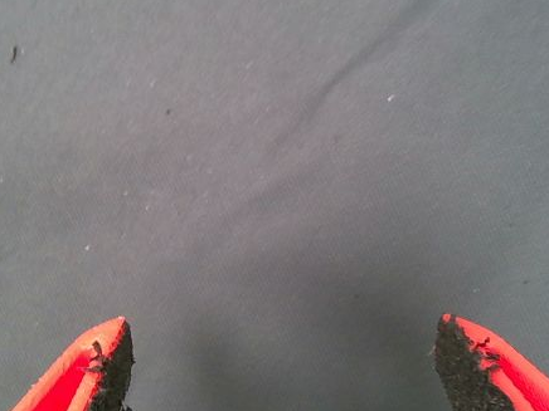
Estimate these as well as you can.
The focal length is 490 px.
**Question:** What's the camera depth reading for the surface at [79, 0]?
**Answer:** 0.147 meters.

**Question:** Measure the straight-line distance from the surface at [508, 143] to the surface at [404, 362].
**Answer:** 0.073 meters.

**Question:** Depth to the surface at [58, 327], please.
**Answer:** 0.150 meters.

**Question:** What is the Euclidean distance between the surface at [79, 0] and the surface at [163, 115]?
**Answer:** 0.043 meters.

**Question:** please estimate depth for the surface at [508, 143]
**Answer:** 0.149 meters.

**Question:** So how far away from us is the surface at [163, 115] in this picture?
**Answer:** 0.148 meters.

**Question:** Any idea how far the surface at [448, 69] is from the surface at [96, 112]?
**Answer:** 0.107 meters.

